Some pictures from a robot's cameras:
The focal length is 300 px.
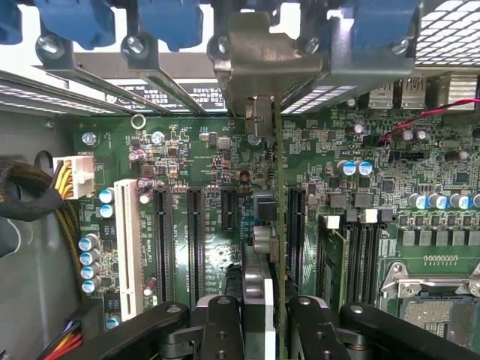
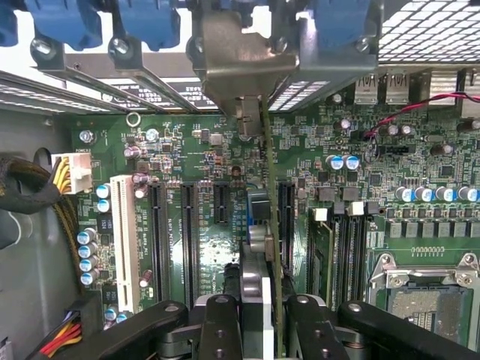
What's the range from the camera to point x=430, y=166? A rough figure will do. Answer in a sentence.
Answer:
It's about 187 millimeters away.
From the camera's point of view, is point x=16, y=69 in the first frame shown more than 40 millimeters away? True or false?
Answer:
true
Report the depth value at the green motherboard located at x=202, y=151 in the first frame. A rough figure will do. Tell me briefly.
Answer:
Maybe 179 millimeters.
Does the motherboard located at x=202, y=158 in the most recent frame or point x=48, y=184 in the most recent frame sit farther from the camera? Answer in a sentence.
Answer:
The motherboard located at x=202, y=158 in the most recent frame is the farther one.
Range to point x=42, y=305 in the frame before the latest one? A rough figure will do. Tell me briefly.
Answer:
Depth: 162 millimeters.
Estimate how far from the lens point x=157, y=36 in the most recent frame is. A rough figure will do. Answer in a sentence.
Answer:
I'd estimate 67 millimeters.
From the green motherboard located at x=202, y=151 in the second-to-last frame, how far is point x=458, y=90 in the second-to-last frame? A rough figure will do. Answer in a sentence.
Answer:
I get 139 millimeters.
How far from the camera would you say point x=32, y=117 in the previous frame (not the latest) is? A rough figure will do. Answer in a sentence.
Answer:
It's 152 millimeters away.
